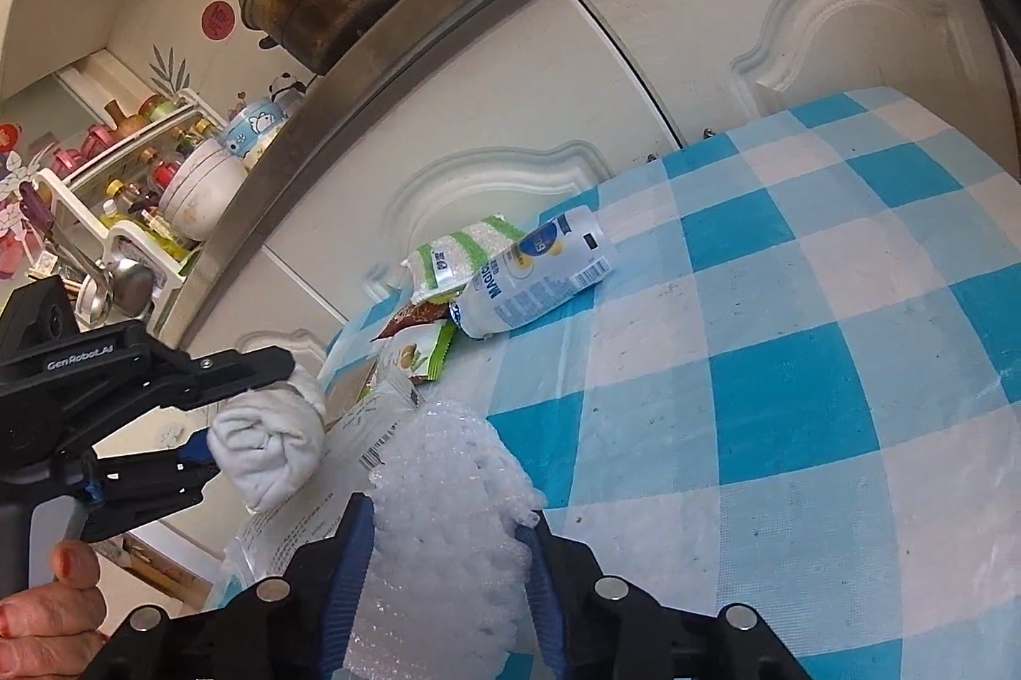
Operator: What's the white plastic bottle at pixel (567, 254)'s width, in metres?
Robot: 0.040 m
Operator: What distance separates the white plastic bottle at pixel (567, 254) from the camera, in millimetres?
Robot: 208 mm
